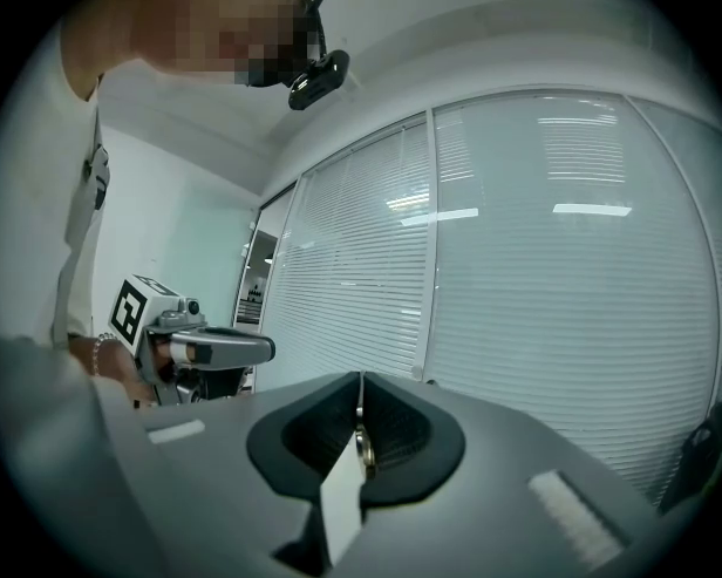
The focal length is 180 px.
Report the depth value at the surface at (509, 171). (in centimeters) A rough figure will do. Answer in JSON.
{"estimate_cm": 43}
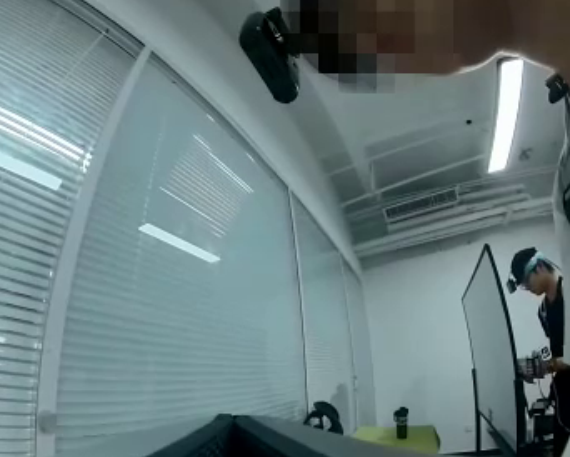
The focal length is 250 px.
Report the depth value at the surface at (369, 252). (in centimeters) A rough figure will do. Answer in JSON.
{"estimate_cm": 350}
